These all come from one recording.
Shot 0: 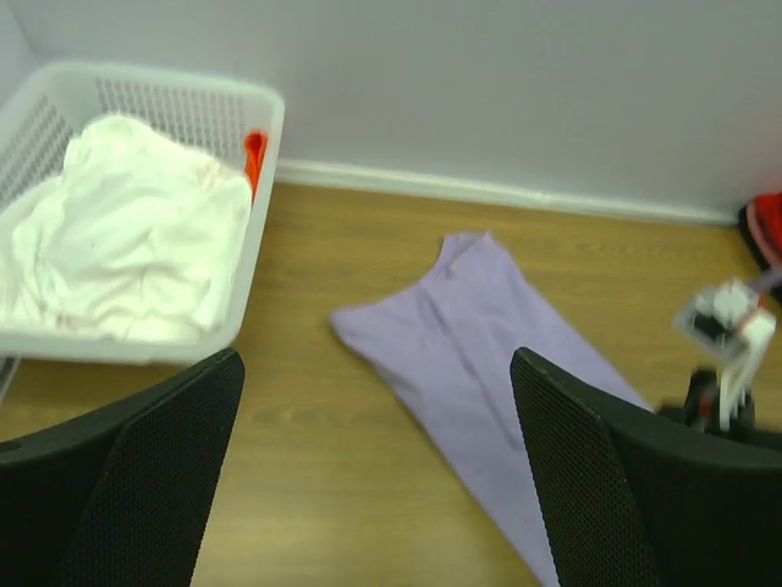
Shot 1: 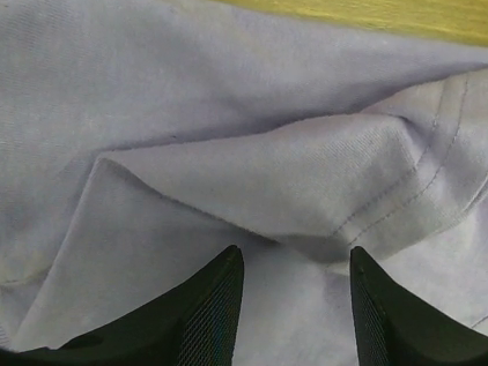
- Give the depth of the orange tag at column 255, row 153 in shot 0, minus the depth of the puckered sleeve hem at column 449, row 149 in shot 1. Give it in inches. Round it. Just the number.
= 15
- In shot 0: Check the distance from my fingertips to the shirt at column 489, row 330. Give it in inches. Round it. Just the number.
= 16
